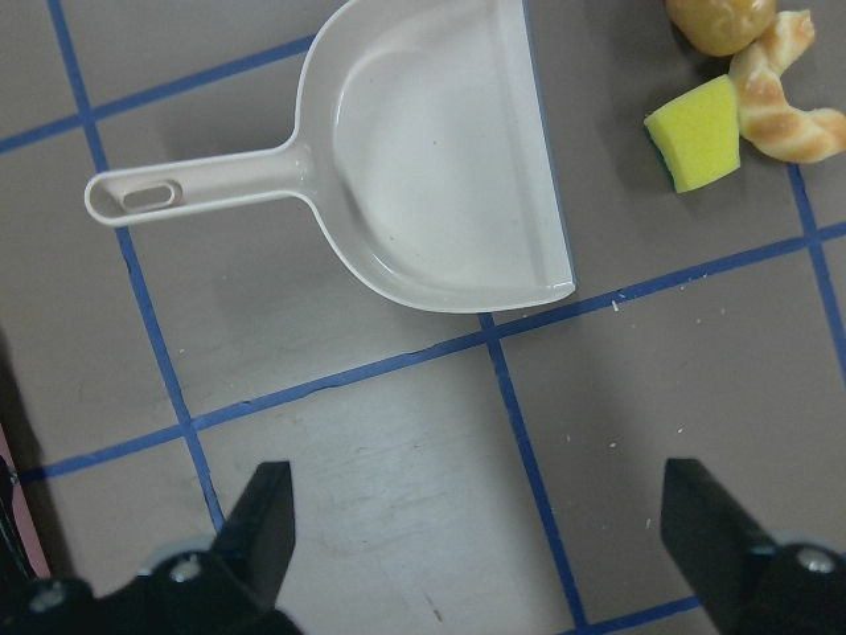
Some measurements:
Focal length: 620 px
Q: If the handle stays put, which way does the sponge go to reach it, right or left?
A: Left.
Q: Does the handle measure wider than 0.8 inches?
A: Yes.
Q: Is the sponge more than 3 inches wide from edge to edge?
A: No.
